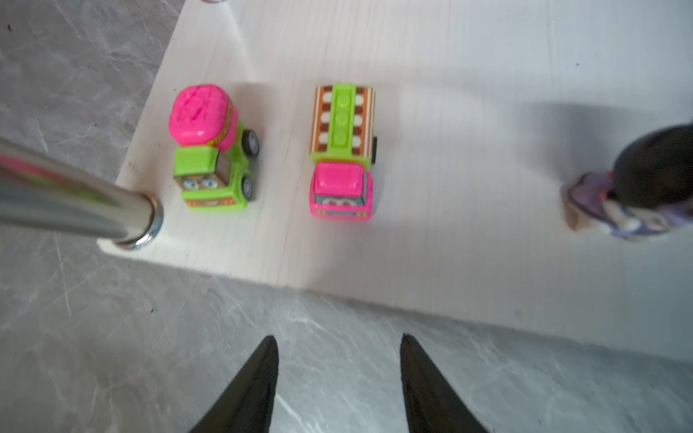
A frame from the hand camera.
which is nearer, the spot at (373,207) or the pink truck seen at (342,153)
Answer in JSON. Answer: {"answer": "pink truck seen at (342,153)"}
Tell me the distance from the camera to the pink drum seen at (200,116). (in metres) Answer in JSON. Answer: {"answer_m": 0.102}
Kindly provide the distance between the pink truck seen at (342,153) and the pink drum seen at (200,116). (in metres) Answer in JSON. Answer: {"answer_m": 0.063}
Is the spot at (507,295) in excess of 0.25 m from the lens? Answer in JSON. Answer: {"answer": false}
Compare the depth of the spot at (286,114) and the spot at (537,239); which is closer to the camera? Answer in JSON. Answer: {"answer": "spot at (537,239)"}
